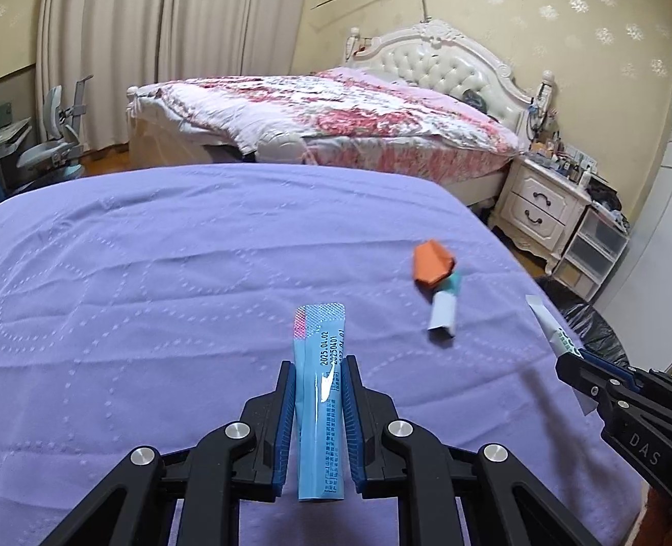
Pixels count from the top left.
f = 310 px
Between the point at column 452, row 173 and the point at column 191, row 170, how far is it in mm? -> ~1051 mm
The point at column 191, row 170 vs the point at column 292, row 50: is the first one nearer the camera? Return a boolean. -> True
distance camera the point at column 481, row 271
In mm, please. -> 287 mm or so.
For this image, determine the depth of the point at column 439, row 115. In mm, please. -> It's about 1374 mm away.
